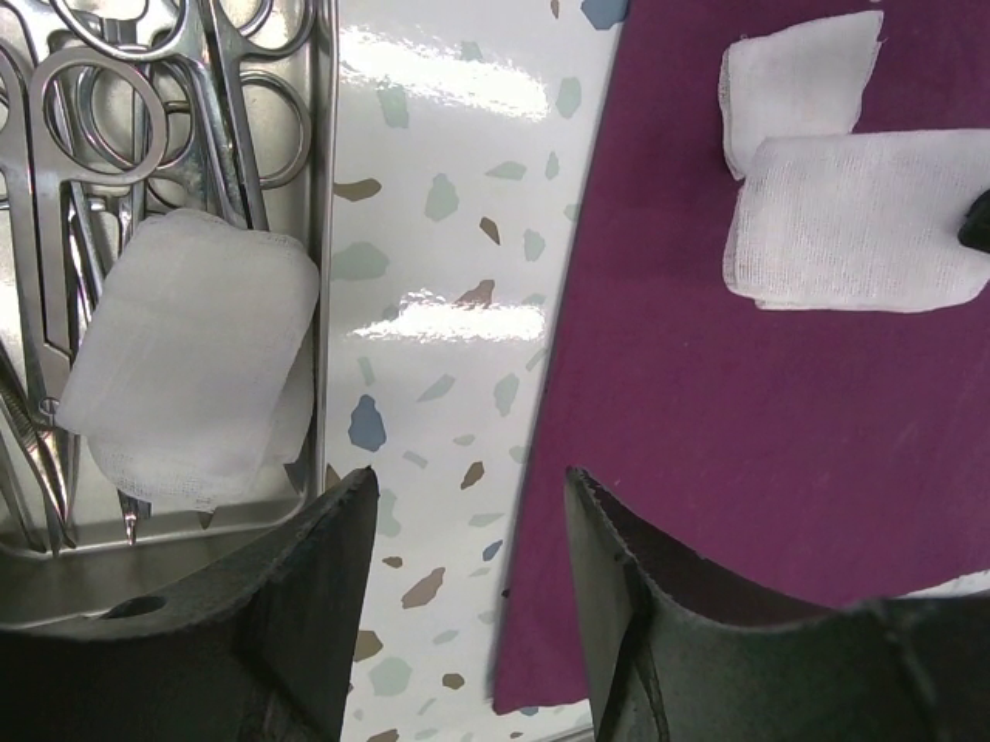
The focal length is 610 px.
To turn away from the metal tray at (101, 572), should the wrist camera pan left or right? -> right
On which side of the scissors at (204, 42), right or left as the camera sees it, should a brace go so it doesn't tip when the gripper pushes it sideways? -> left
